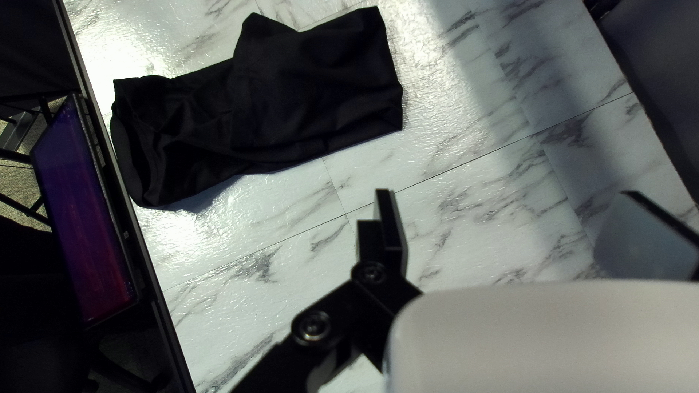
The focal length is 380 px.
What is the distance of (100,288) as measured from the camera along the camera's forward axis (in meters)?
0.60

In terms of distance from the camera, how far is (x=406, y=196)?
57.5 cm

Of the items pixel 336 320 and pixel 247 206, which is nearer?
pixel 336 320

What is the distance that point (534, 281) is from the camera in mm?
546

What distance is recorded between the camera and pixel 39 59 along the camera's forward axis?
0.68 metres

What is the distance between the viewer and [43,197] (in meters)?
0.65

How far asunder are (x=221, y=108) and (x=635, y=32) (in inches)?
24.28

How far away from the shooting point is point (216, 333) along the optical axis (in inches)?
22.58

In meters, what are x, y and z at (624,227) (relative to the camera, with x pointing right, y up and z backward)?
(0.102, -0.010, -0.136)

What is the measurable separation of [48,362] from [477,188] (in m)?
0.87

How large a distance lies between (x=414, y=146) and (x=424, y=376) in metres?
0.54

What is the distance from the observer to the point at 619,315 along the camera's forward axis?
73 millimetres

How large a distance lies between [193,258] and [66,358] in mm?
457

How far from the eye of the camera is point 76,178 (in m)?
0.62

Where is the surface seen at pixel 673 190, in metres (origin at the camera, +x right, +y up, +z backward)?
(0.476, 0.012, -0.544)

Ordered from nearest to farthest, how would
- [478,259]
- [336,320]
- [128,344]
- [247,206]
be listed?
1. [336,320]
2. [478,259]
3. [247,206]
4. [128,344]

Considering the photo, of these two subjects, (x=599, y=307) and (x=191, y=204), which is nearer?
(x=599, y=307)

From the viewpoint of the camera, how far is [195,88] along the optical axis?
60.1cm

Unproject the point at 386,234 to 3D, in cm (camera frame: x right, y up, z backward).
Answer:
(1.5, -1.1, -11.7)

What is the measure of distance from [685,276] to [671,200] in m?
0.57

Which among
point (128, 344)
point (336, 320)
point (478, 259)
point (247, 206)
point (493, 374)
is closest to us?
point (493, 374)

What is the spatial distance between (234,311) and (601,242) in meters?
0.52

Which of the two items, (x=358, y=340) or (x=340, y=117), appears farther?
(x=340, y=117)
